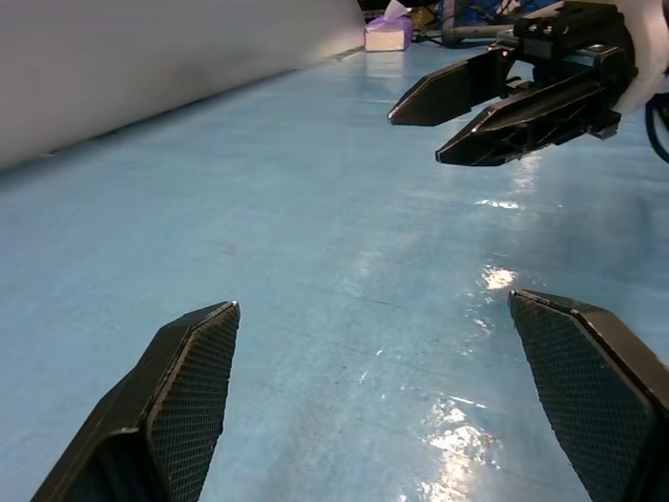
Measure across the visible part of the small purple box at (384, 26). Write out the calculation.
Actual size ≈ 10.0 cm
Endpoints: (366, 26), (411, 26)
Size in the image = 411 − 366 = 45 px
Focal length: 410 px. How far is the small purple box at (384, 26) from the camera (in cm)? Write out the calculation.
Distance = focal length × actual size ÷ size in the image = 410 × 10.0 ÷ 45 = 91.1 cm
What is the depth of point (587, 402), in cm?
7.4
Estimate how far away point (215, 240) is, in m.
0.289
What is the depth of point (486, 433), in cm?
15.2
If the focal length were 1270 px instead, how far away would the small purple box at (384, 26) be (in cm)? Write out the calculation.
Distance = focal length × actual size ÷ size in the image = 1270 × 10.0 ÷ 45 = 282.2 cm
